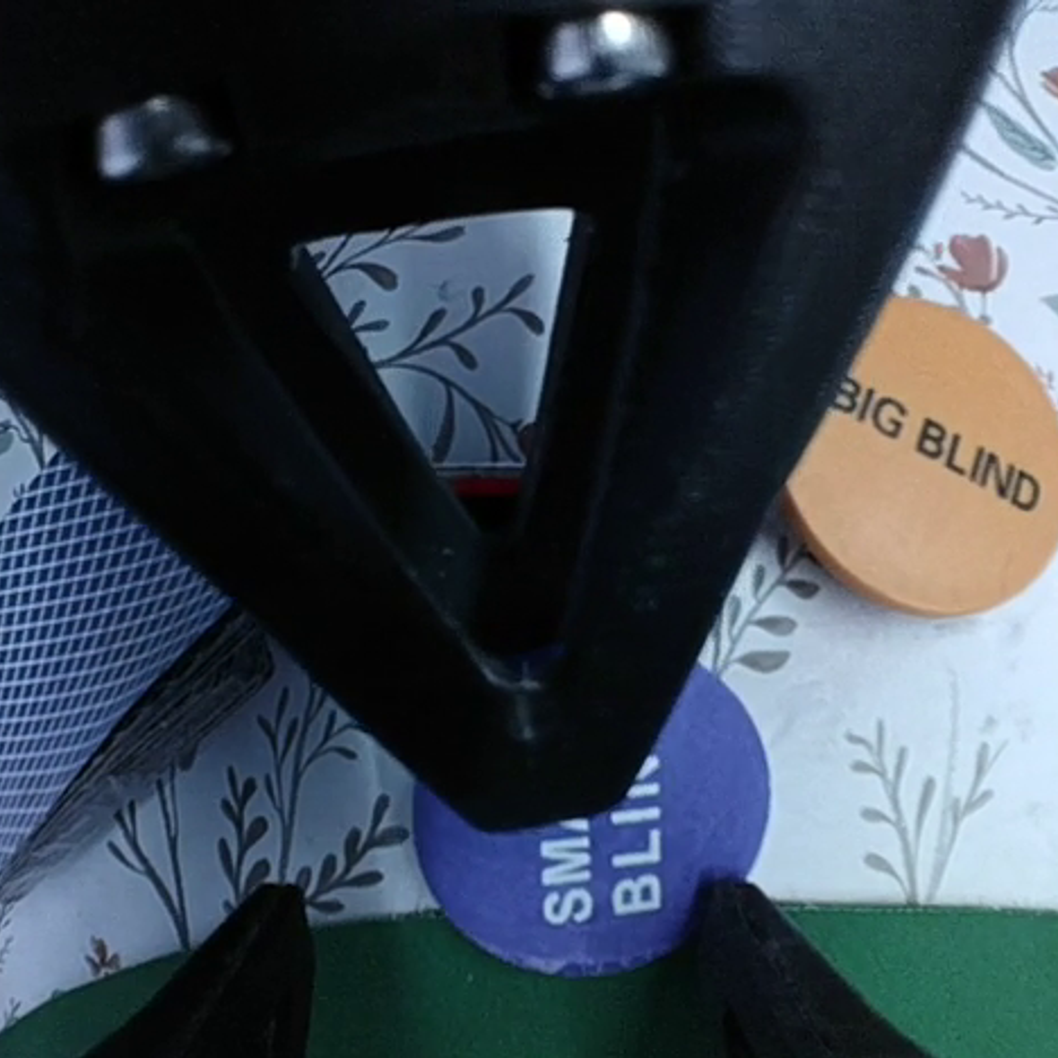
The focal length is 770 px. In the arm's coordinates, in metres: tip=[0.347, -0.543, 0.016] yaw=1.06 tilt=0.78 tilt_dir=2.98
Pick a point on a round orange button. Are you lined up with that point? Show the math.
Round orange button: pixel (928, 496)
Spot straight below the gripper: (505, 923)
Error right in the image: about 0.060 m
Error up in the image: about 0.055 m
Image right, in the arm's axes = (cos(yaw), sin(yaw)) = (cos(1.06), sin(1.06)) = (0.489, 0.872)
Image up, in the arm's axes = (-sin(yaw), cos(yaw)) = (-0.872, 0.489)
Move = error right * image right + error up * image up = 0.060 * (0.489, 0.872) + 0.055 * (-0.872, 0.489) = (-0.019, 0.079) m
New position = tip + move = (0.347, -0.543) + (-0.019, 0.079) = (0.328, -0.464) m
Length of the move = sqrt((-0.019)^2 + 0.079^2) = 0.081 m
Lined up (within 0.02 m)? 0.081 >= 0.02, so no
